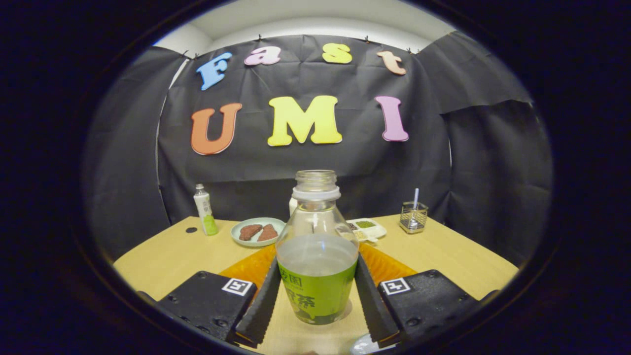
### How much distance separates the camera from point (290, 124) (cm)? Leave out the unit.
67.8

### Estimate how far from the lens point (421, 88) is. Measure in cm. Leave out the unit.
72.9

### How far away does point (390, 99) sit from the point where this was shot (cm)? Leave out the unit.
70.8

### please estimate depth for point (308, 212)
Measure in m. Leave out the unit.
0.107

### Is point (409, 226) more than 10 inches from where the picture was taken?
Yep.

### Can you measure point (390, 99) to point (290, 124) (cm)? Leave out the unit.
57.2

